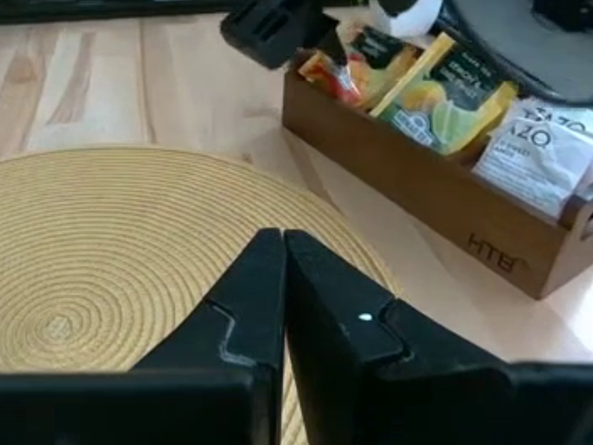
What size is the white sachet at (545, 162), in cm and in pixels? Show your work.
Real size ≈ 4.9 cm
Edge pixels: (492, 133), (578, 181)
Apparent size = √((578 − 492)² + (181 − 133)²) = 98 px
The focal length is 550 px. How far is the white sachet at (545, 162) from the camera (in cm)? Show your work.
Depth = focal length × real size / apparent size = 550 × 4.9 / 98 = 27.5 cm
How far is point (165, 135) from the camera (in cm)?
45.6
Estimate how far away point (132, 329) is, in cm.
28.1
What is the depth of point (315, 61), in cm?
42.2
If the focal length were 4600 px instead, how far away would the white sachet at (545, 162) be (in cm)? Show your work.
Depth = focal length × real size / apparent size = 4600 × 4.9 / 98 = 230.0 cm
